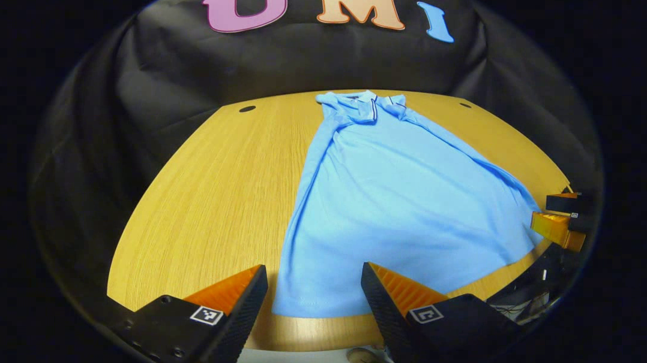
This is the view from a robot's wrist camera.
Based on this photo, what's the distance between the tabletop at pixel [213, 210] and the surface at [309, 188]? The distance is about 12.6 cm.
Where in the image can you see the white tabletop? I don't see any white tabletop in this image.
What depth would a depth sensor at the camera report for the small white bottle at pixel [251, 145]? I don't see the small white bottle anywhere in the frame.
